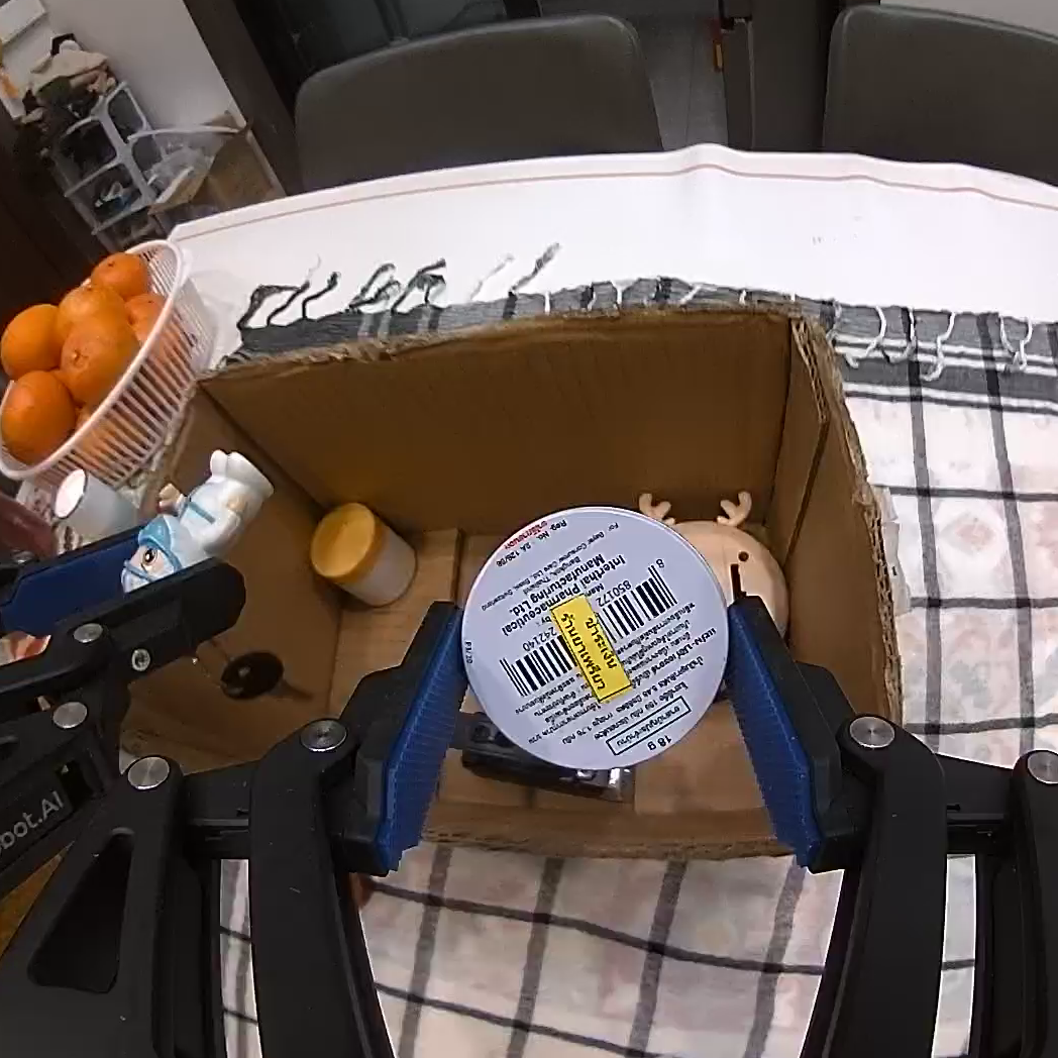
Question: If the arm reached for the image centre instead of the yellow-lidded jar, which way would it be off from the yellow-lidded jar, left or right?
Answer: Right.

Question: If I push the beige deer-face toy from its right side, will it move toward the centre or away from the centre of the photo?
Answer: Toward the centre.

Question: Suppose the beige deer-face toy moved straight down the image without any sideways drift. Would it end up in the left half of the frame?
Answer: No.

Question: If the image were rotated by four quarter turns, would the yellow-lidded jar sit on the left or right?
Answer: Left.

